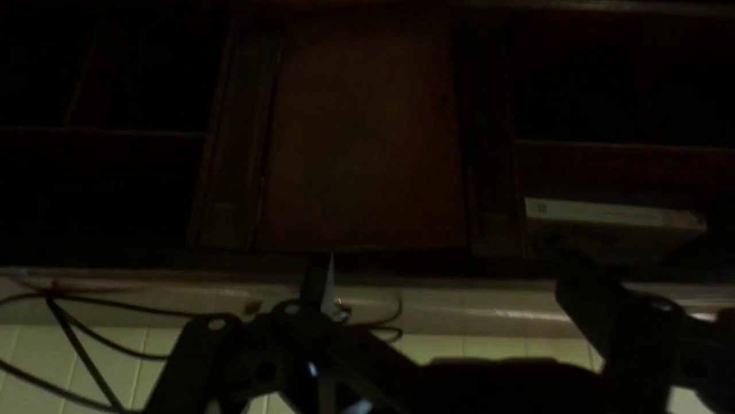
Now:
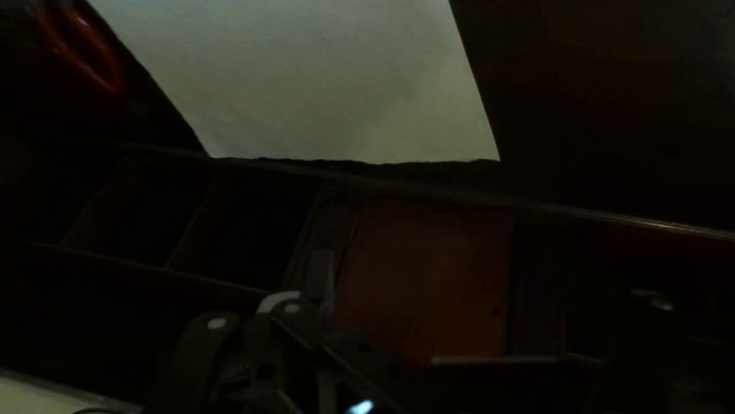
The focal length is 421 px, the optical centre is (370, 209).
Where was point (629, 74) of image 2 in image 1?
out of view
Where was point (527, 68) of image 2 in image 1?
out of view
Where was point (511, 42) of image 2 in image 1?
out of view
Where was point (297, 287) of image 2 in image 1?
[229, 120]
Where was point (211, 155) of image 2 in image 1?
out of view
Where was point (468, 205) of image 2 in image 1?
[402, 13]
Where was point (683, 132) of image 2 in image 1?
out of view
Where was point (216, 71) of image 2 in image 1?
out of view
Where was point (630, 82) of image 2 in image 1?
out of view
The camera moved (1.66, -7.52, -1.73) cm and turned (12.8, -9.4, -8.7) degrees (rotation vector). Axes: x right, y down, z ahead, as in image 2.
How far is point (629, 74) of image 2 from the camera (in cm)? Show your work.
In image 1: out of view, so can't triangulate
Depth ~ 27.0 cm
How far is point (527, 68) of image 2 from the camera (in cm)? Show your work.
In image 1: out of view, so can't triangulate
Depth ~ 28.5 cm
